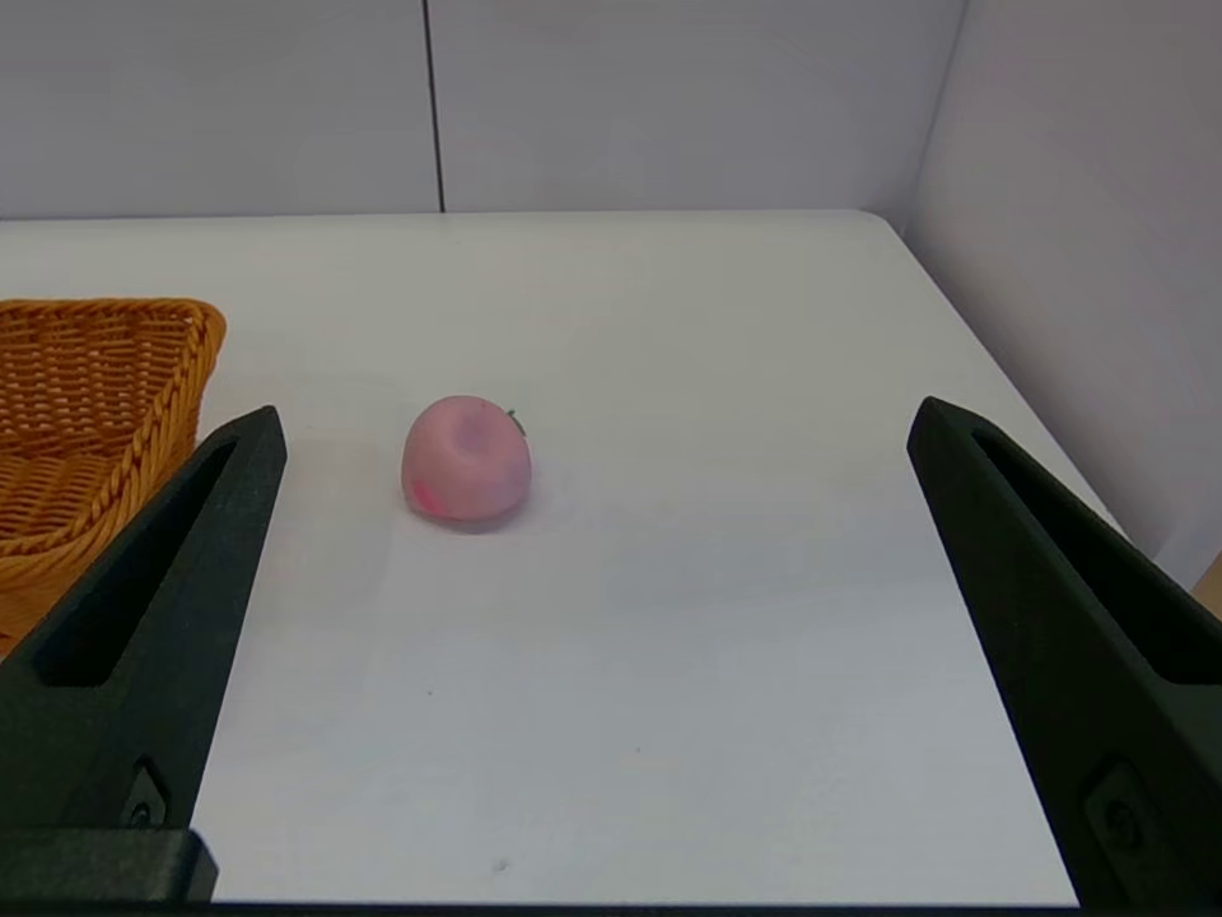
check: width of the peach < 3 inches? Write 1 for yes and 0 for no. 1
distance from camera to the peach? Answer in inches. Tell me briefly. The depth is 14.4 inches.
